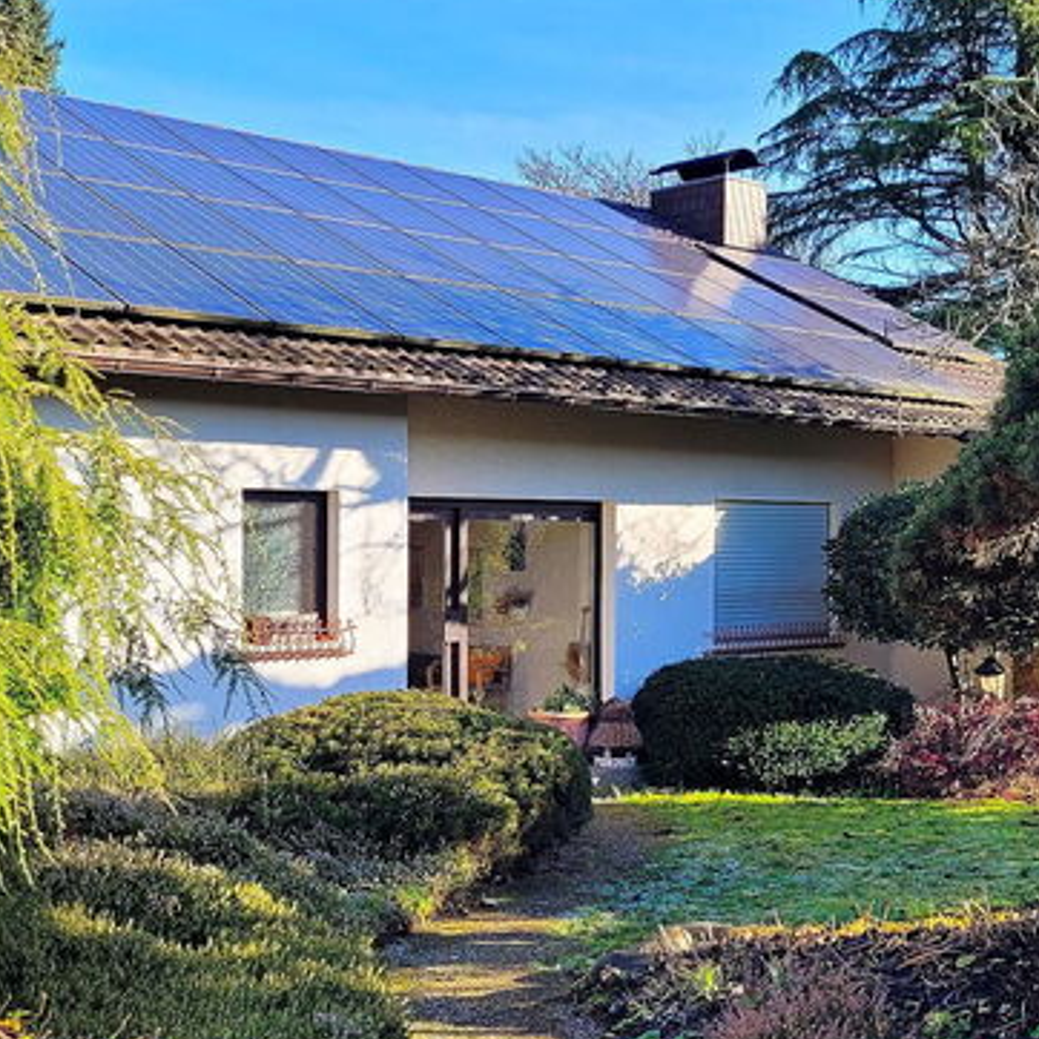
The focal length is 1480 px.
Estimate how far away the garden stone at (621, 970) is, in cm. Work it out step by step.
Endpoints: (590, 969), (653, 967)
Real size ~ 28.2 cm
Apparent size = sqrt((653 - 590)**2 + (969 - 967)**2) = 63 px
Distance = focal length * real size / apparent size = 1480 * 28.2 / 63 = 662.5 cm
